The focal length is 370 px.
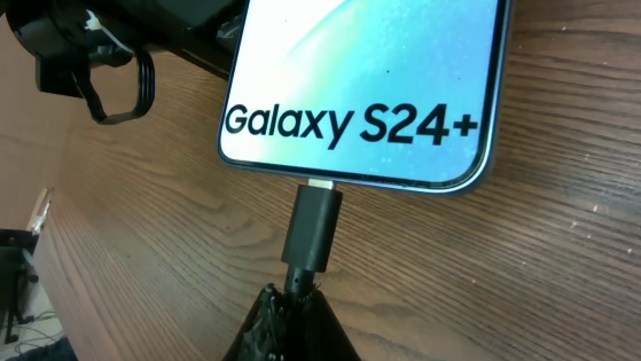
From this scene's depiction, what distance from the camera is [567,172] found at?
0.569ft

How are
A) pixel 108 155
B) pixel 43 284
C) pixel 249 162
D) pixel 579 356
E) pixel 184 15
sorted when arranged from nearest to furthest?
pixel 249 162 → pixel 184 15 → pixel 579 356 → pixel 108 155 → pixel 43 284

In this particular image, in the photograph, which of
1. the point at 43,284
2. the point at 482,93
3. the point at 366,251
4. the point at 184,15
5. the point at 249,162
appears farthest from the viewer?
the point at 43,284

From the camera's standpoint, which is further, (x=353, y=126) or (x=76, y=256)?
(x=76, y=256)

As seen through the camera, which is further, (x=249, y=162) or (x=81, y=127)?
(x=81, y=127)

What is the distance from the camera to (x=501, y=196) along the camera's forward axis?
18.8 cm

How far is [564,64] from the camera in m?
0.18

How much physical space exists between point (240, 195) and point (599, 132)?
9.41 inches

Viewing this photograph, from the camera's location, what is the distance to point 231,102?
109mm

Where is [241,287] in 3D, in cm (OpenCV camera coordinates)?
(-6.2, 8.3, 28.9)

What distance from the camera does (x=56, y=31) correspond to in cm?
17.0

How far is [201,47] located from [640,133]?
184mm

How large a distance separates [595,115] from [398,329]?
0.466ft

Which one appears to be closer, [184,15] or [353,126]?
[353,126]

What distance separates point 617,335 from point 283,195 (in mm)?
198

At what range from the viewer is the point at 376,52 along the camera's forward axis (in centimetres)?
8.7

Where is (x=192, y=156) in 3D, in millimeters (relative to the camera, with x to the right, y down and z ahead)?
(-128, -24, 365)

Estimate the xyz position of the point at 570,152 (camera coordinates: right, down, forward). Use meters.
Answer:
(0.113, -0.013, 0.174)

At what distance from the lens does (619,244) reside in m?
0.16

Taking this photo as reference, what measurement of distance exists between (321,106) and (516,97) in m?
0.14

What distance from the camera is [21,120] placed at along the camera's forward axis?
557mm

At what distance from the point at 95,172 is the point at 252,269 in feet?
1.19

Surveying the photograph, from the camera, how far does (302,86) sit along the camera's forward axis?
3.80 inches
